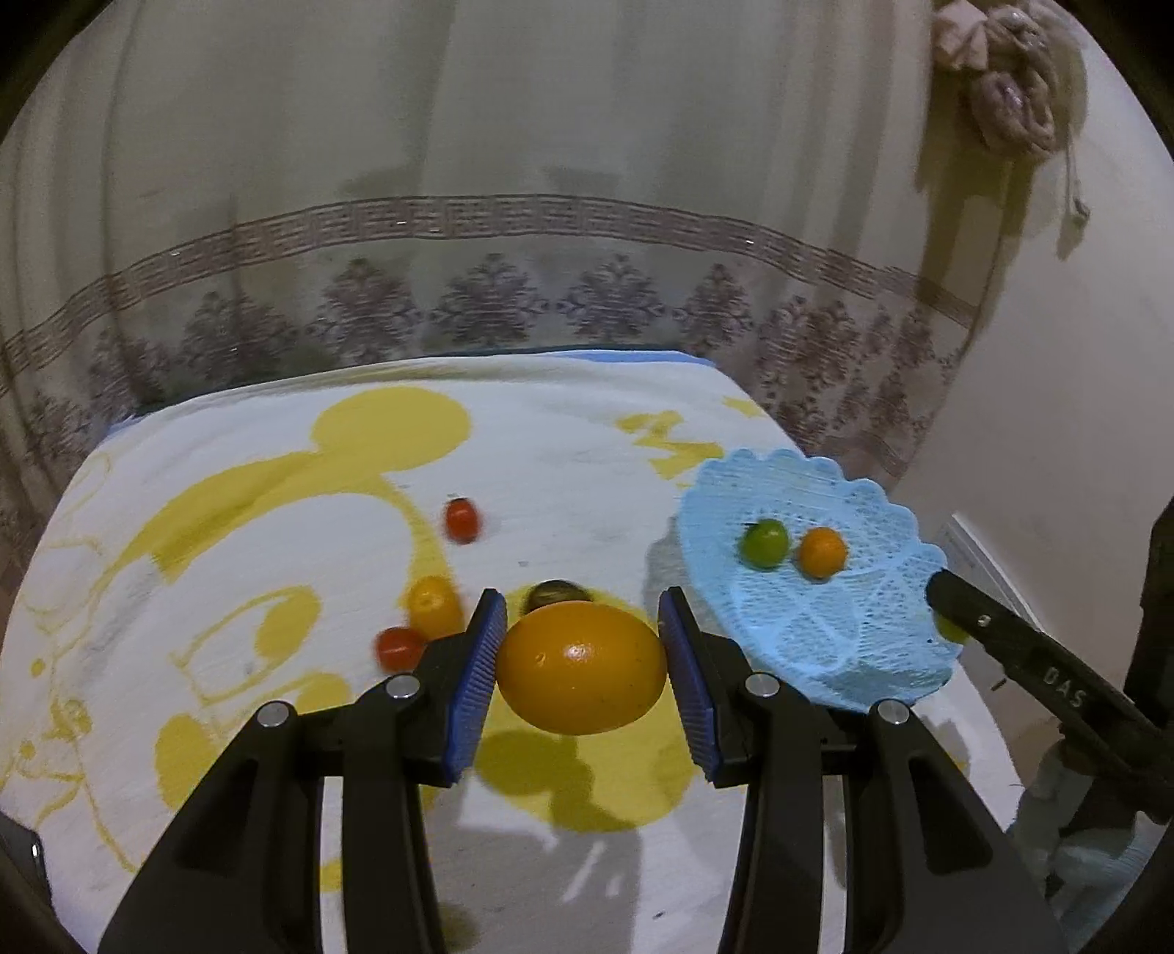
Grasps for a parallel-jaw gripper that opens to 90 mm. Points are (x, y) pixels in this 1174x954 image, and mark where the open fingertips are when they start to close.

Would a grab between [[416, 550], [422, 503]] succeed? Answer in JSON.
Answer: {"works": false, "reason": "misses"}

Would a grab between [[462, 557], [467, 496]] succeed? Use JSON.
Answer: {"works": true}

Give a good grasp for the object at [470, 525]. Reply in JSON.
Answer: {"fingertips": [[441, 551], [481, 501]]}

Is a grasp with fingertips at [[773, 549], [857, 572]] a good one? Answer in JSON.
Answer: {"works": false, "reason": "blocked"}

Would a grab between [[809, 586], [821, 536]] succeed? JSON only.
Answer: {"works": true}

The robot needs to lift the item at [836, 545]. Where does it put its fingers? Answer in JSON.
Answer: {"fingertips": [[777, 525], [861, 588]]}

